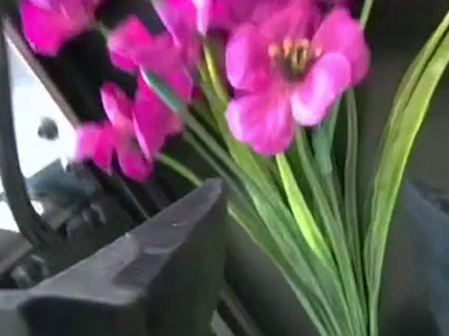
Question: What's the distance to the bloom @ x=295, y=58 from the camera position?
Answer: 4.1 inches

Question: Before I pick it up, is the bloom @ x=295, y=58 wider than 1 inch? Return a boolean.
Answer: true

